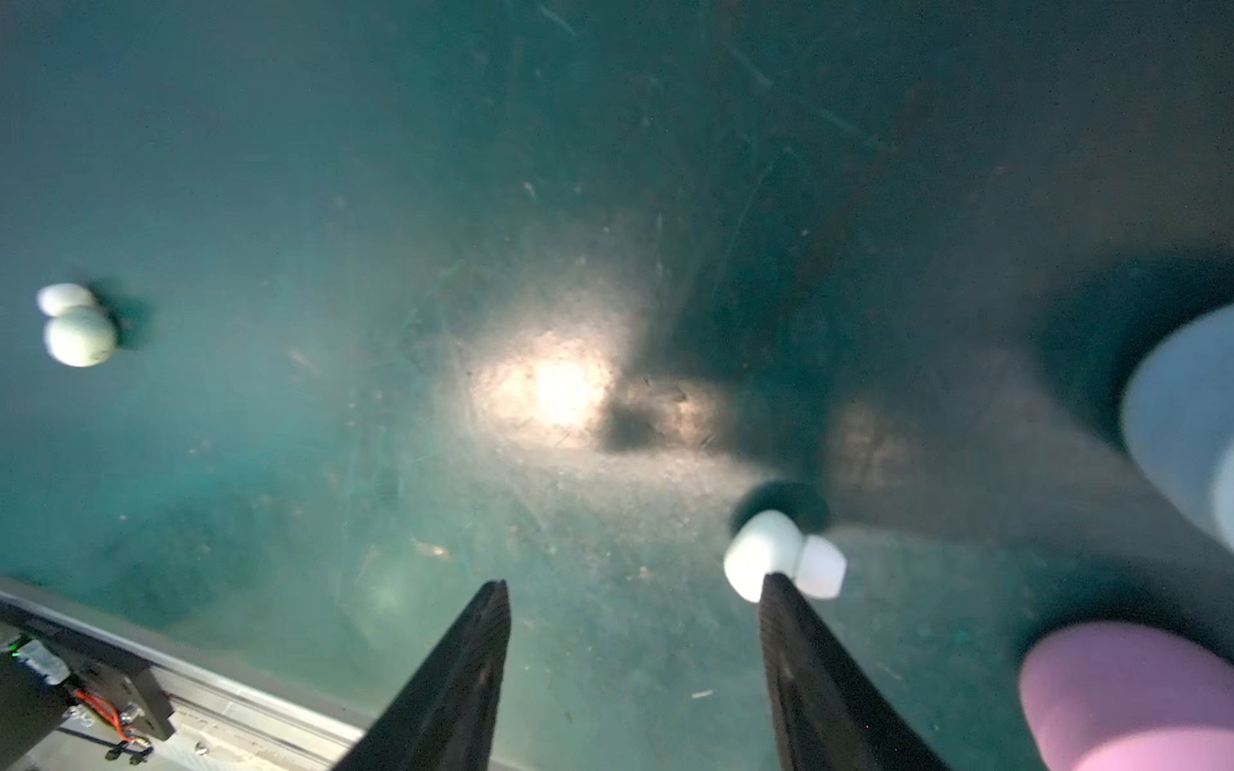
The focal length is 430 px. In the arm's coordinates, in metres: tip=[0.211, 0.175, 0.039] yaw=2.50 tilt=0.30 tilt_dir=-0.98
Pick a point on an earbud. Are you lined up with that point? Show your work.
Earbud: at (782, 554)
Spot straight below the gripper: (665, 518)
Gap right in the picture ≈ 0.029 m
Gap up in the picture ≈ 0.008 m (measured in the arm's xy plane; from this camera angle, the point appears below the landing spot)
Picture right, in the arm's axes = (cos(yaw), sin(yaw)) = (cos(2.50), sin(2.50)) = (-0.801, 0.598)
Picture up, in the arm's axes = (-sin(yaw), cos(yaw)) = (-0.598, -0.801)
Move = gap right × picture right + gap up × picture up = 0.029 × (-0.801, 0.598) + 0.008 × (-0.598, -0.801) = (-0.028, 0.011) m
Goal = tip + move = (0.211, 0.175) + (-0.028, 0.011) = (0.183, 0.186) m
Distance to move = √((-0.028)² + 0.011²) = 0.030 m
Lined up (within 0.02 m)? 0.030 ≥ 0.02, so no
